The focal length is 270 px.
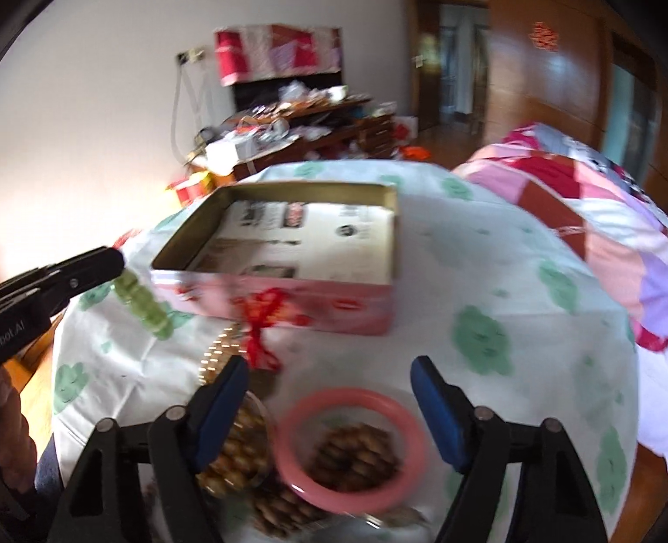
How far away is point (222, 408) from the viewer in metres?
0.075

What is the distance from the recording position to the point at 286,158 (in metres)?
1.243

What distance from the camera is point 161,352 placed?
0.173 meters

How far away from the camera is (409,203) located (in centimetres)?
30.5

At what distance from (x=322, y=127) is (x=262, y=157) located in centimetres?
50.6

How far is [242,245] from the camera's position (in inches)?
10.40

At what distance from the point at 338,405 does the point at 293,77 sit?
5.739 ft

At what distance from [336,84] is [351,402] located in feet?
6.638

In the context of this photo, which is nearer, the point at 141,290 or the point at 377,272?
the point at 141,290

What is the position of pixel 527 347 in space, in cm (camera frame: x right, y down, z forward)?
(14.5, 5.3, 15.6)

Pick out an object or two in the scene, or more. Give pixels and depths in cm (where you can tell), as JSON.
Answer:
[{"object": "tin box", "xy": [273, 306], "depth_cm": 17.2}, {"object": "pink bangle", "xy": [352, 446]}]

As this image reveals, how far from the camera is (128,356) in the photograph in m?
0.164

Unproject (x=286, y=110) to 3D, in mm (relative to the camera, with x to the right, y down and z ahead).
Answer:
(-239, -855, 1208)

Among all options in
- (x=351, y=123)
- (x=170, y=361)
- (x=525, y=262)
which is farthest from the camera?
(x=351, y=123)

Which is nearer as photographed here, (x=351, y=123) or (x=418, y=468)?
(x=418, y=468)

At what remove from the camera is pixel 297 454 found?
12.2cm

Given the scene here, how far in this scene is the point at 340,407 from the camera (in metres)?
0.144

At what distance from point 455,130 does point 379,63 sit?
1901 mm
